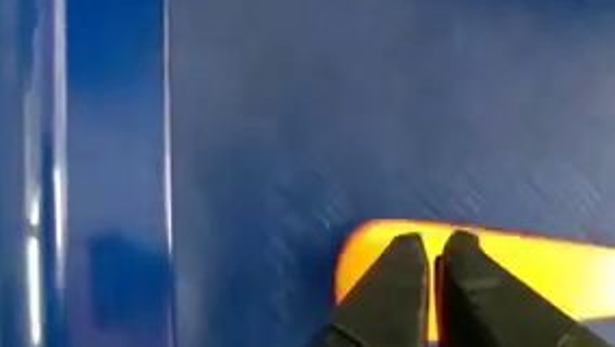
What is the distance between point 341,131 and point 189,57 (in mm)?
30

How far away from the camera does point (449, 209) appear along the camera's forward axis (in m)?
0.13

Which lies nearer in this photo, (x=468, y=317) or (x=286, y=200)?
(x=468, y=317)

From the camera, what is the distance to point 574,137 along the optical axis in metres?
0.13

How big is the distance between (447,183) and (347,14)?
0.120ft

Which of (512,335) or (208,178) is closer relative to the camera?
(512,335)

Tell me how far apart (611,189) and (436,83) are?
4.1cm

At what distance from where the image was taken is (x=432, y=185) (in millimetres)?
131

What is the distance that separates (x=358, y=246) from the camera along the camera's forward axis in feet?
0.42

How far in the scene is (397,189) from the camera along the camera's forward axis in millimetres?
130

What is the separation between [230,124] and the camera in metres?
0.13

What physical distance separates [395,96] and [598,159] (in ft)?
0.14

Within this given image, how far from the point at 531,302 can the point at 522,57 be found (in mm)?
68

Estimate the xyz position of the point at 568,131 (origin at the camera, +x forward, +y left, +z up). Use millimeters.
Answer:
(134, -51, 8)

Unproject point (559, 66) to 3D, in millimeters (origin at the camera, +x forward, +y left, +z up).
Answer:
(134, -50, 21)

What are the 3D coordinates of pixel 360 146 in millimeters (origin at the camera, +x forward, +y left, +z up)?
(130, -10, 5)

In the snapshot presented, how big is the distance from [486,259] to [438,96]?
0.152 ft

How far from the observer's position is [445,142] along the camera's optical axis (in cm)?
13.1

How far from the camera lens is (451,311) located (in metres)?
0.09

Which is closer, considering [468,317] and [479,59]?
[468,317]

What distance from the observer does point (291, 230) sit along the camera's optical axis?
0.13 metres
